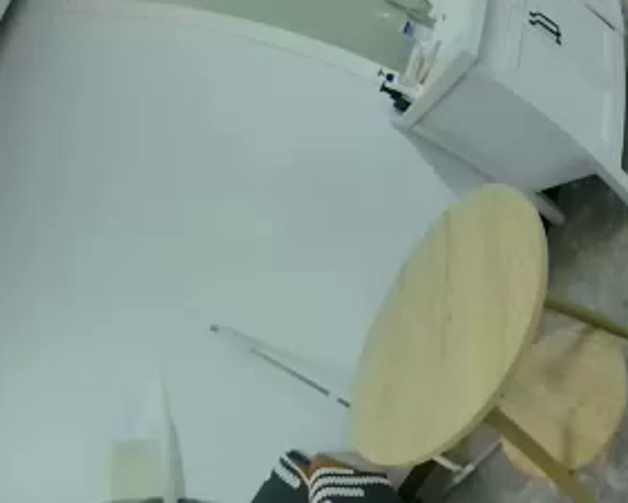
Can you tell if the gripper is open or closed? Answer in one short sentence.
No, too little of it can be seen clearly to tell.
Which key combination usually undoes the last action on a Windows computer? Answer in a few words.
Ctrl + Z
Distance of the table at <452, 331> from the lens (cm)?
55.5
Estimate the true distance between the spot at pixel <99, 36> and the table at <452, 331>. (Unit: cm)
160.0
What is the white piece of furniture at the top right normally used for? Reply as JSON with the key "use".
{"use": "storing things"}
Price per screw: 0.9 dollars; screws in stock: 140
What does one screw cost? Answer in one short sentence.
One screw costs 0.9 dollars.
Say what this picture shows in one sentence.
A tilted view of a room shows a round, light wooden table, another round wooden surface below it, a white cabinet and a large, plain pale surface.
